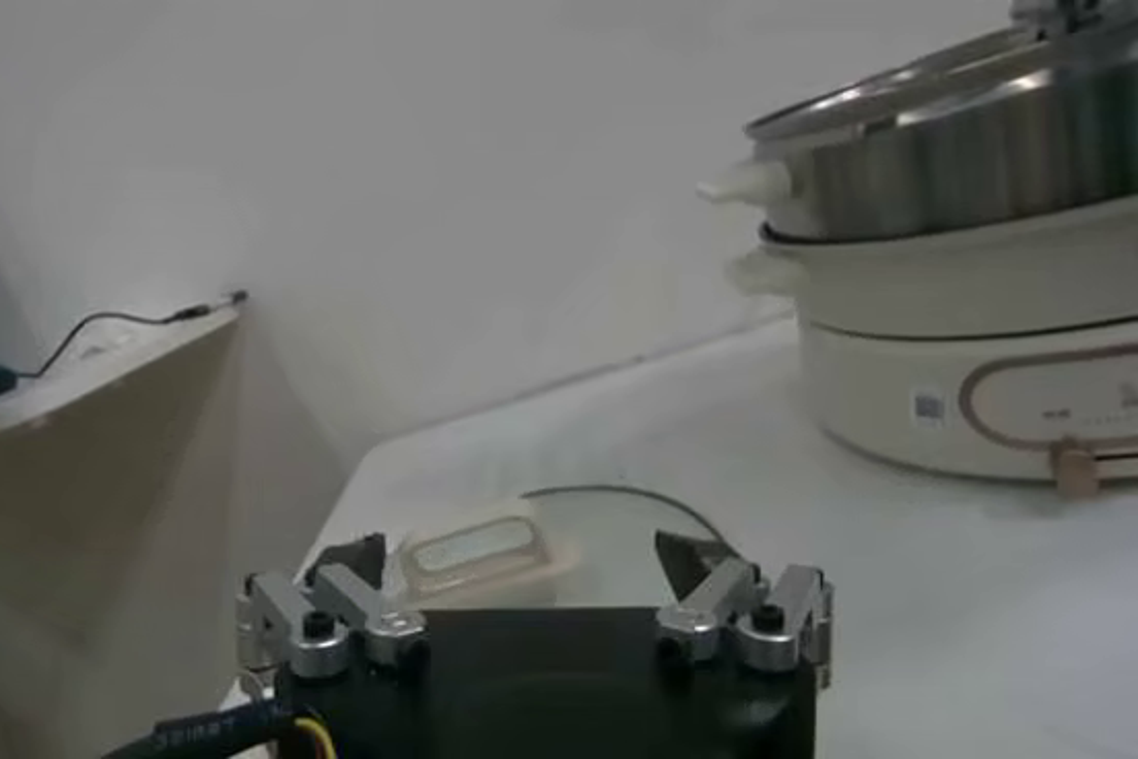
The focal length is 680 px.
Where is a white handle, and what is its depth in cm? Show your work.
Position in the image: (753, 182)
Opposite edges: (704, 183), (792, 183)
Apparent span = 792 − 704 = 88 px
Physical span ≈ 5.6 cm
Distance = focal length × physical span / apparent span = 680 × 5.6 / 88 = 43.3 cm
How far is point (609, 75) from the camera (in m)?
0.686
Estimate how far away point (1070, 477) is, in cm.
32.6
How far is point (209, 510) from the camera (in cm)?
88.1
